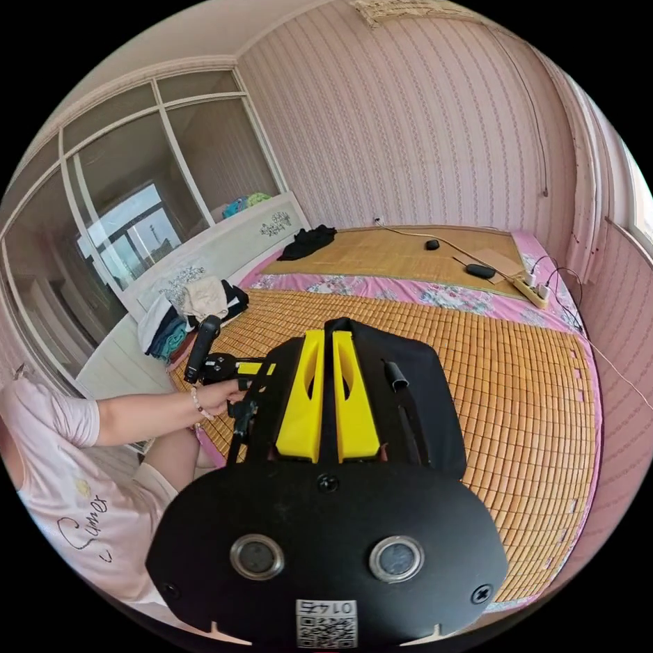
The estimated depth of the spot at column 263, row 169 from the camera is 1.33 meters.
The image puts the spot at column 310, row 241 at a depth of 1.30 meters.
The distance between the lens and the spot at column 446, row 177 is 0.81 meters.
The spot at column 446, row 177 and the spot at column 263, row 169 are 1.43 meters apart.
